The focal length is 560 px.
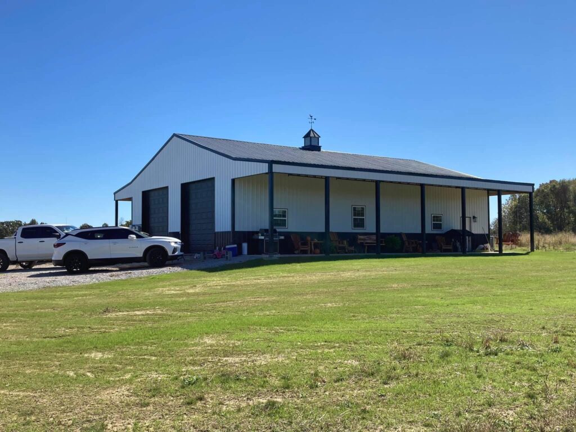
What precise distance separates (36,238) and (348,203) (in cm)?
1563

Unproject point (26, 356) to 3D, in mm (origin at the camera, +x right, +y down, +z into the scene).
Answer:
(-3279, 1765, 6977)

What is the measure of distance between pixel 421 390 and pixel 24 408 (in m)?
3.70

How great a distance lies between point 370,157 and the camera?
3716 centimetres

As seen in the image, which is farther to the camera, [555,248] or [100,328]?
[555,248]

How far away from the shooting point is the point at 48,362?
21.9 feet

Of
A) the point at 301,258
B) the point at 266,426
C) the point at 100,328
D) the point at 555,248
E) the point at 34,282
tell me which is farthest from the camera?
the point at 555,248

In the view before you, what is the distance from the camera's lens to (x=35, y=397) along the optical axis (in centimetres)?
541

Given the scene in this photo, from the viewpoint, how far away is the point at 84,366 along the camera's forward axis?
21.1 feet

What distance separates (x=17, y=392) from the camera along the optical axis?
560 centimetres

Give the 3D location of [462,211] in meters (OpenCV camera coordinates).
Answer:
(9.25, -0.25, 29.52)

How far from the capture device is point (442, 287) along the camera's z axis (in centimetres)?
1307

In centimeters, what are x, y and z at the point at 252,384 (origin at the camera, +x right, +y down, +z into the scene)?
(-36, 168, 557)

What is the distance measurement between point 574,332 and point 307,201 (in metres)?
21.3

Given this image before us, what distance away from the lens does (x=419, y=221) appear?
33.1 meters

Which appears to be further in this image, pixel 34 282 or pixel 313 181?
pixel 313 181

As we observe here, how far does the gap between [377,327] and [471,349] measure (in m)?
1.66

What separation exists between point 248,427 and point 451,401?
183 cm

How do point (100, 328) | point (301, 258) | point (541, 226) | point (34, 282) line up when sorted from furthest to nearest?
1. point (541, 226)
2. point (301, 258)
3. point (34, 282)
4. point (100, 328)

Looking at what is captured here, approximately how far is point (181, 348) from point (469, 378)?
3541 millimetres

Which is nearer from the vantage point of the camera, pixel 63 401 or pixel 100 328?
pixel 63 401

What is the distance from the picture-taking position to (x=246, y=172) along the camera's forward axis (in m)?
24.2

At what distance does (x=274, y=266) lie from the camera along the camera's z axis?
19.4 meters
